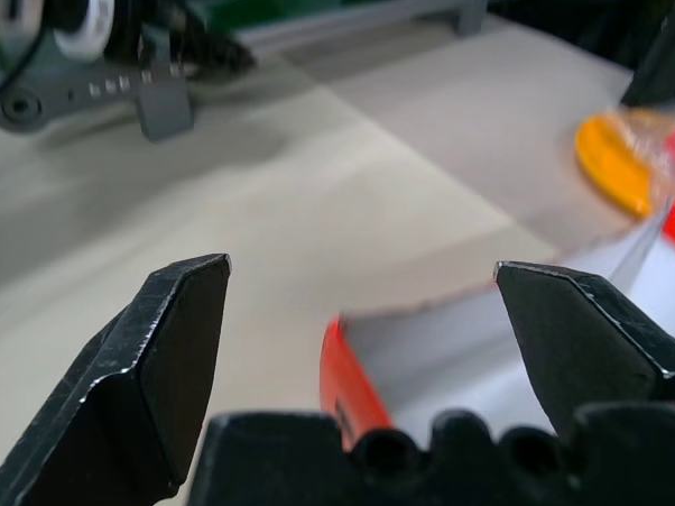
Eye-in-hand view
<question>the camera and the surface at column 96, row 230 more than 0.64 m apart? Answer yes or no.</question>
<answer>No.</answer>
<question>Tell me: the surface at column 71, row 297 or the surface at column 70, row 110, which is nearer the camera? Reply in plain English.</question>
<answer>Closer: the surface at column 71, row 297</answer>
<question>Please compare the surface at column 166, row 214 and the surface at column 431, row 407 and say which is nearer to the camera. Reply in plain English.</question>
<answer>Looks like the surface at column 431, row 407.</answer>
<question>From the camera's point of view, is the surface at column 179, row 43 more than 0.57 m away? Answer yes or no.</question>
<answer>No.</answer>
